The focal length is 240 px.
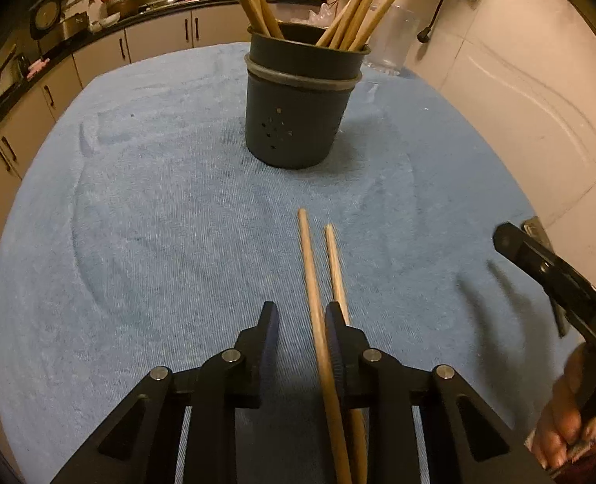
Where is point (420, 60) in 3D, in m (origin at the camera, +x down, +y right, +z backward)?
(-0.534, 0.352, -0.484)

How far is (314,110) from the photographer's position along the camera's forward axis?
0.448 ft

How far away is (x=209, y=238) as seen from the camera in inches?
5.64

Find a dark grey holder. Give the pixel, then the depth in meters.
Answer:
(300, 115), 0.139 meters

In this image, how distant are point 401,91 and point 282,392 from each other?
0.42 m

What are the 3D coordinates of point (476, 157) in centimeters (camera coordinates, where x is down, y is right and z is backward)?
(-12.1, 25.0, -25.6)

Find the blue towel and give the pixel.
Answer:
[147,221]

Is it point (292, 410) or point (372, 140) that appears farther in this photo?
point (372, 140)

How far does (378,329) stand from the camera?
0.13 m

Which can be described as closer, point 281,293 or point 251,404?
point 251,404

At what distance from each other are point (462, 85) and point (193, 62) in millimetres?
591

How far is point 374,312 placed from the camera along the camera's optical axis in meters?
0.14

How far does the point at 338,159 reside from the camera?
7.66 inches

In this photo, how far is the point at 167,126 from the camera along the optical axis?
0.632 ft

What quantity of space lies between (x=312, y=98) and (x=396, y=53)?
0.37 meters

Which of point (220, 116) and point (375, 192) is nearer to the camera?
point (375, 192)

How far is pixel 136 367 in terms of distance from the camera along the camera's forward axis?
98mm

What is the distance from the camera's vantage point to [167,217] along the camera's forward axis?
0.15 m

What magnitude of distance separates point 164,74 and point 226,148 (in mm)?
239
